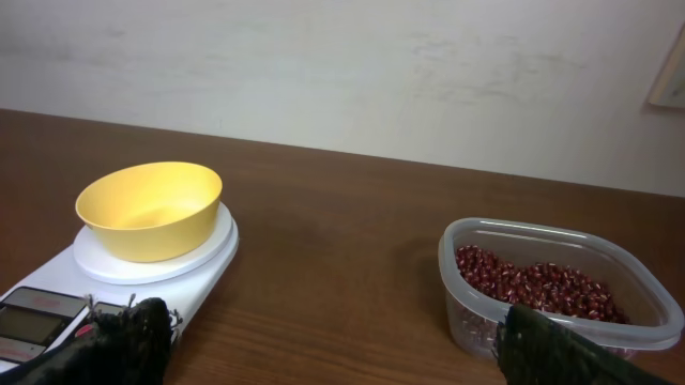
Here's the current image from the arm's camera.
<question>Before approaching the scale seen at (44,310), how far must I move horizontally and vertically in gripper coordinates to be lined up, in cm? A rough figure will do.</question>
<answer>The gripper should go 23 centimeters left and 13 centimeters down.</answer>
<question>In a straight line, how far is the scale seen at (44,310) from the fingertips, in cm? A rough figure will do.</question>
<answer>It's 30 centimeters.</answer>
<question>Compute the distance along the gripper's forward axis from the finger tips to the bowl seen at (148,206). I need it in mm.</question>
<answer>About 248 millimeters, forward only.</answer>
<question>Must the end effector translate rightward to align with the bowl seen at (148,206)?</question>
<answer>No.</answer>
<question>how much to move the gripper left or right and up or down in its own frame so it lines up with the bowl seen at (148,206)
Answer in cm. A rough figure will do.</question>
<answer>To line the gripper up with the bowl seen at (148,206) in its own frame, it should move 20 centimeters left and 9 centimeters down.</answer>
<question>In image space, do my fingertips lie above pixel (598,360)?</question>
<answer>Yes.</answer>
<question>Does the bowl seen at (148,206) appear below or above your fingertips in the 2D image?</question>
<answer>The bowl seen at (148,206) appears above the fingertips in the 2D image.</answer>
